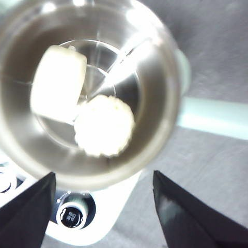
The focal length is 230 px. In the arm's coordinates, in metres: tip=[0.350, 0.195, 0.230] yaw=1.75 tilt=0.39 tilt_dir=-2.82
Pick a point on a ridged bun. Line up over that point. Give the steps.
Ridged bun: pixel (104, 125)
Spot straight below the gripper: (109, 159)
Offset right in the picture: about -0.004 m
Offset up in the picture: about 0.028 m
Picture right, in the arm's axes = (cos(yaw), sin(yaw)) = (cos(1.75), sin(1.75)) = (-0.178, 0.984)
Picture up, in the arm's axes = (-sin(yaw), cos(yaw)) = (-0.984, -0.178)
Move = offset right * picture right + offset up * picture up = -0.004 * (-0.178, 0.984) + 0.028 * (-0.984, -0.178) = (-0.027, -0.009) m
New position = tip + move = (0.350, 0.195) + (-0.027, -0.009) = (0.323, 0.186) m
Length of the move = sqrt((-0.027)^2 + (-0.009)^2) = 0.028 m
Lined up already (within 0.02 m)? 0.028 >= 0.02, so no
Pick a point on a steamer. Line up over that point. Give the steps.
Steamer: pixel (151, 144)
Spot straight below the gripper: (109, 159)
Offset right in the picture: about 0.033 m
Offset up in the picture: about 0.014 m
Picture right, in the arm's axes = (cos(yaw), sin(yaw)) = (cos(1.75), sin(1.75)) = (-0.178, 0.984)
Picture up, in the arm's axes = (-sin(yaw), cos(yaw)) = (-0.984, -0.178)
Move = offset right * picture right + offset up * picture up = 0.033 * (-0.178, 0.984) + 0.014 * (-0.984, -0.178) = (-0.020, 0.030) m
New position = tip + move = (0.350, 0.195) + (-0.020, 0.030) = (0.330, 0.225) m
Length of the move = sqrt((-0.020)^2 + 0.030^2) = 0.036 m
Lined up already (within 0.02 m)? 0.036 >= 0.02, so no
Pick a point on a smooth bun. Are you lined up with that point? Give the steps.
Smooth bun: pixel (57, 83)
Spot straight below the gripper: (109, 159)
Offset right in the picture: about -0.042 m
Offset up in the picture: about 0.062 m
Picture right, in the arm's axes = (cos(yaw), sin(yaw)) = (cos(1.75), sin(1.75)) = (-0.178, 0.984)
Picture up, in the arm's axes = (-sin(yaw), cos(yaw)) = (-0.984, -0.178)
Move = offset right * picture right + offset up * picture up = -0.042 * (-0.178, 0.984) + 0.062 * (-0.984, -0.178) = (-0.054, -0.052) m
New position = tip + move = (0.350, 0.195) + (-0.054, -0.052) = (0.296, 0.143) m
Length of the move = sqrt((-0.054)^2 + (-0.052)^2) = 0.075 m
Lined up (within 0.02 m)? 0.075 >= 0.02, so no
